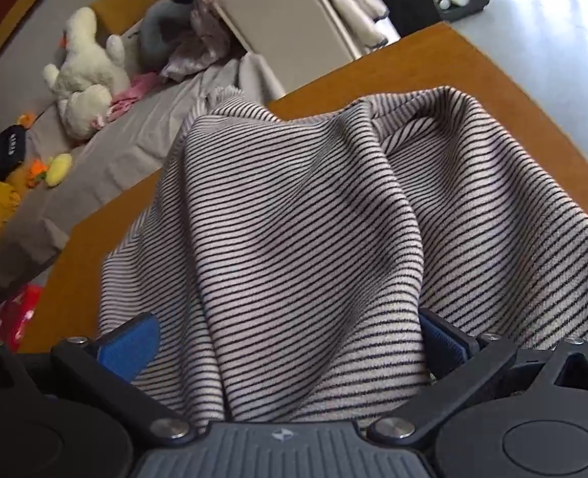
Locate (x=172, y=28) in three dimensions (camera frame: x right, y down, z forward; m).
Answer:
(-0.481, -0.838, 1.303)

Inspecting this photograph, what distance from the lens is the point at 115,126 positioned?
127.0cm

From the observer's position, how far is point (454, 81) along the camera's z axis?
250 millimetres

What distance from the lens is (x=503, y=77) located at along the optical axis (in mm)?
223

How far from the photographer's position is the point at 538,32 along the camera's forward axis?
1.09 m

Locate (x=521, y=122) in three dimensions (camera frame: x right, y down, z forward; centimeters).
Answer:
(13.7, -6.8, 19.1)

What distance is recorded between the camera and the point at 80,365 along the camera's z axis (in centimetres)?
7.4

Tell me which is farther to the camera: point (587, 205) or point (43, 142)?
point (43, 142)

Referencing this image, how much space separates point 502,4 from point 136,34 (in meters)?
1.67

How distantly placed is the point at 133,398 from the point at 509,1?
2.02m

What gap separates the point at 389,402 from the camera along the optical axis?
0.10 metres

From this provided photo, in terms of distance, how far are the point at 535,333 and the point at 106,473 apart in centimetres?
12.0

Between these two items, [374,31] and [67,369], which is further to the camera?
[374,31]

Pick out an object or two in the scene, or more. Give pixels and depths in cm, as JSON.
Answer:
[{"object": "wooden table", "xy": [479, 76], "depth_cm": 23.7}, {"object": "beige sofa", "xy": [154, 134], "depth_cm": 106.3}]

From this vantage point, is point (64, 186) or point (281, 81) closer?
point (281, 81)

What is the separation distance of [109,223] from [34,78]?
2.00 metres

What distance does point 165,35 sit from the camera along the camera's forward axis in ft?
4.36

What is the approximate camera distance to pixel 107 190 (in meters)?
1.22
